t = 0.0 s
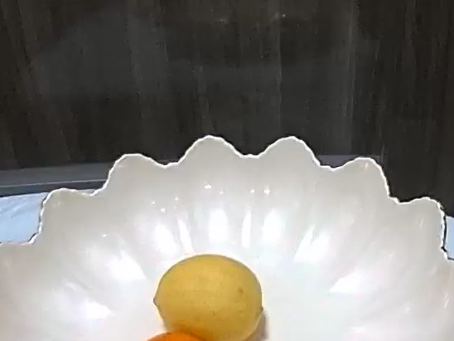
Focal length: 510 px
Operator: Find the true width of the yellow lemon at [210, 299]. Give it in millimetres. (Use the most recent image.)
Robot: 62
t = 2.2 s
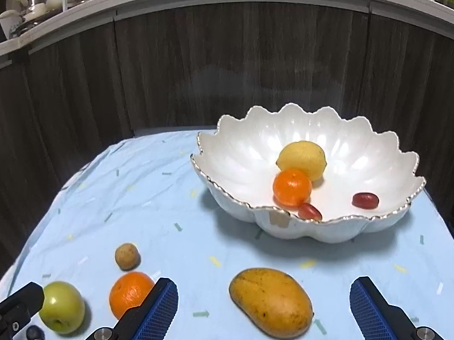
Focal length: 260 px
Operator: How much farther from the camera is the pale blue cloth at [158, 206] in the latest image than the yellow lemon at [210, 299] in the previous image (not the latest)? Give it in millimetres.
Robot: 43
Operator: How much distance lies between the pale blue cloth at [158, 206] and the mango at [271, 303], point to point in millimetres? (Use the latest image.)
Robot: 205
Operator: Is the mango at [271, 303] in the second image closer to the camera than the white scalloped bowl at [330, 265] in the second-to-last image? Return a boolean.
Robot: True
